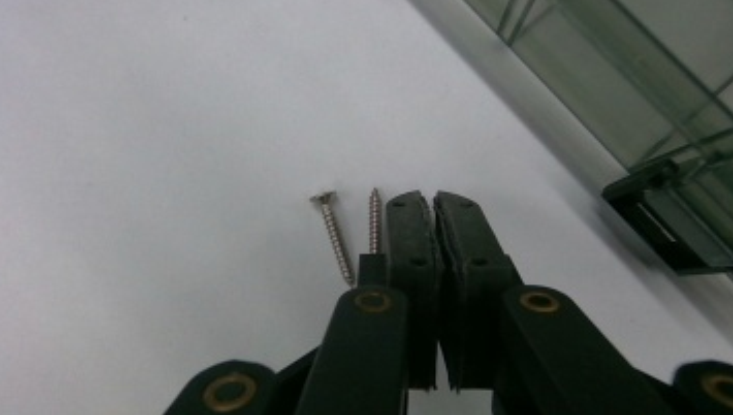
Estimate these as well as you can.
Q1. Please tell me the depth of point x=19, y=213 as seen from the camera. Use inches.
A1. Estimated at 4.8 in.

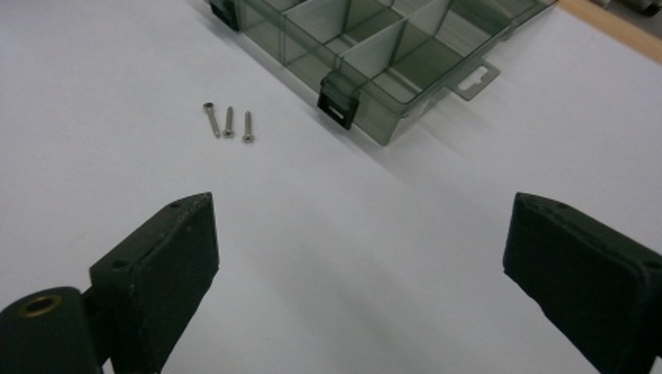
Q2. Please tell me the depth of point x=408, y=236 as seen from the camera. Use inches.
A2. Estimated at 7.4 in.

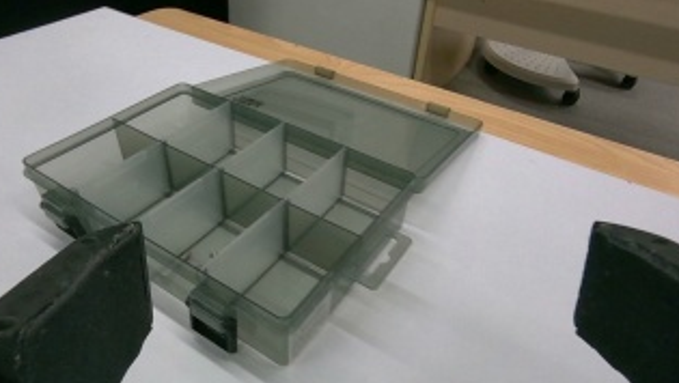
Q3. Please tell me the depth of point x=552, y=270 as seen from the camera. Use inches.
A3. Estimated at 11.1 in.

